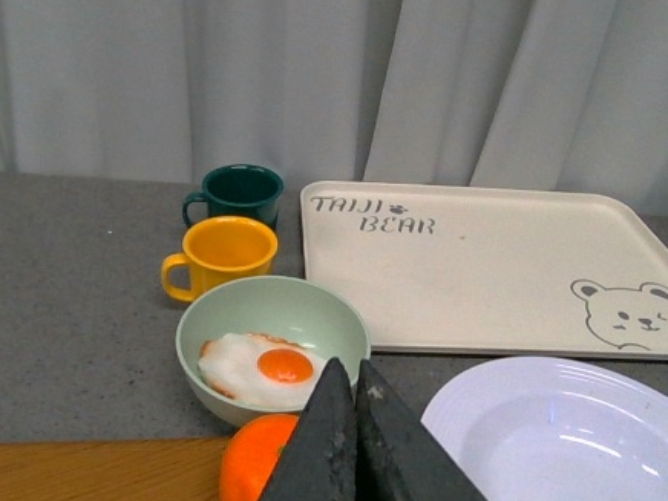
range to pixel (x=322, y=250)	0.62 meters
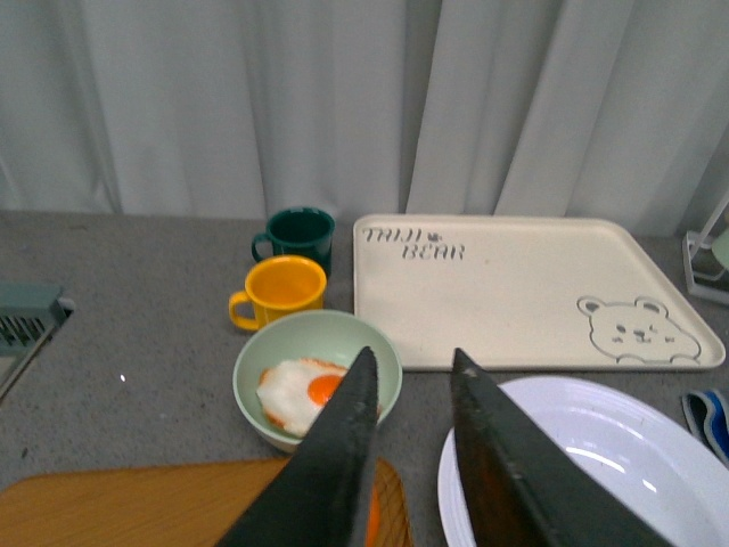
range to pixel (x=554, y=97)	0.53 meters
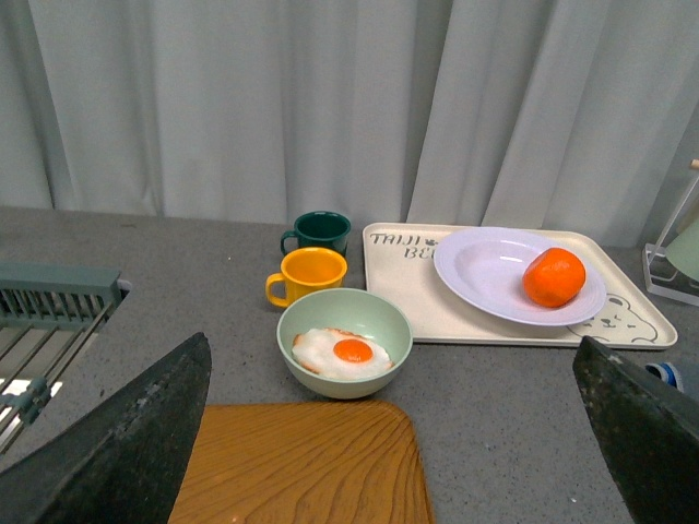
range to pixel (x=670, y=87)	0.59 meters
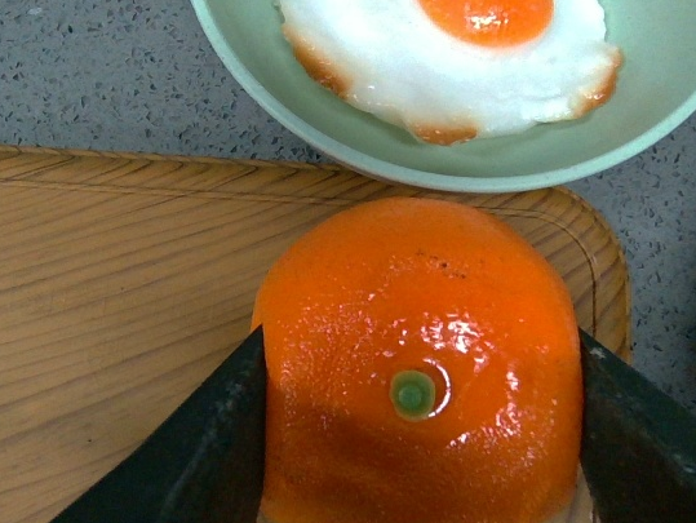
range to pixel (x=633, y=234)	0.16 meters
